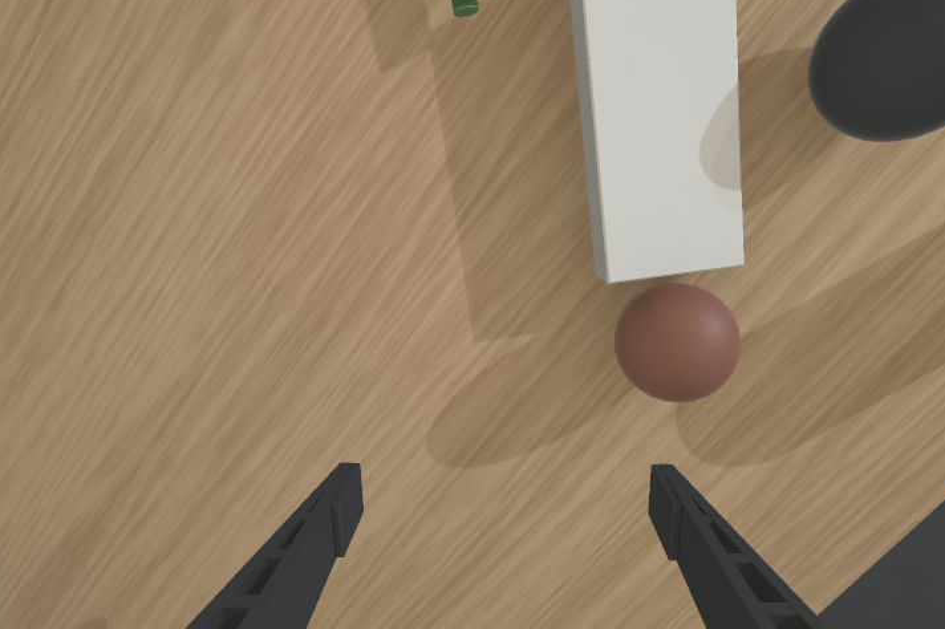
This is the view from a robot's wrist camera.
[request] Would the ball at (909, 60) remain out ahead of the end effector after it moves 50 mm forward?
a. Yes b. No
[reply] a. Yes
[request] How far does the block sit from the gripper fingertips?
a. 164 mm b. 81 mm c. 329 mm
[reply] a. 164 mm
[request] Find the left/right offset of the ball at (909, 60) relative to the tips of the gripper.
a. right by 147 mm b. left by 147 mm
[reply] a. right by 147 mm
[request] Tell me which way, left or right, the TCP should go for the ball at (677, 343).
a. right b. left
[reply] a. right
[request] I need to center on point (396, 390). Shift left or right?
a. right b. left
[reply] b. left
